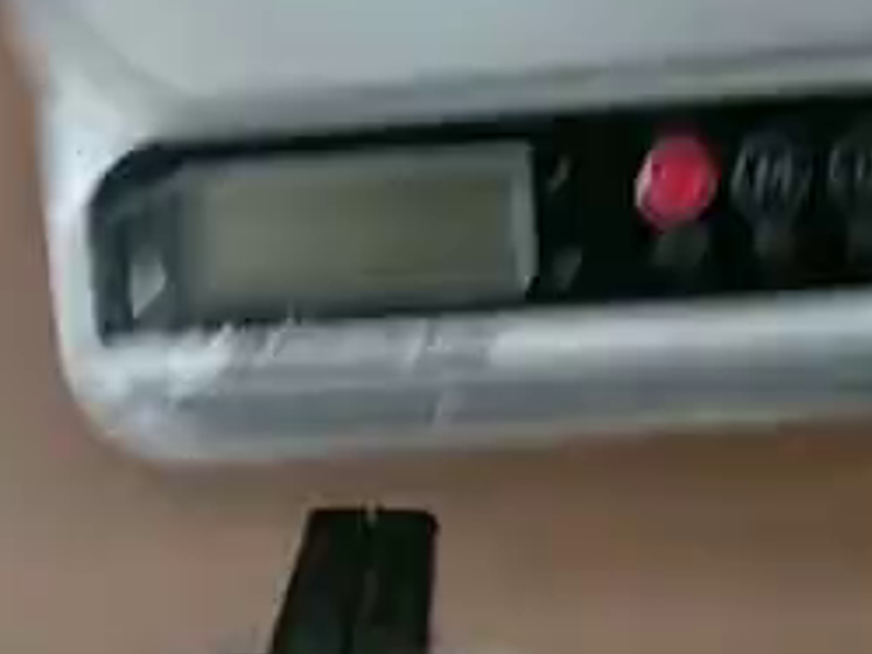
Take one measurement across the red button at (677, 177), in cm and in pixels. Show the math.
Real span ≈ 1.4 cm
Opposite edges: (677, 138), (677, 225)
Span in the image = 225 − 138 = 87 px
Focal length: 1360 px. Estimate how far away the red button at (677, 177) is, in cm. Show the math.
Distance from the camera = focal length × real span ÷ span in the image = 1360 × 1.4 ÷ 87 = 21.9 cm
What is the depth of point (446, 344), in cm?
21.4
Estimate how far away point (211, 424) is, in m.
0.217
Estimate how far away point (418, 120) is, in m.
0.208
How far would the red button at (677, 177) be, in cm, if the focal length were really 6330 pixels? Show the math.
Distance from the camera = focal length × real span ÷ span in the image = 6330 × 1.4 ÷ 87 = 101.9 cm
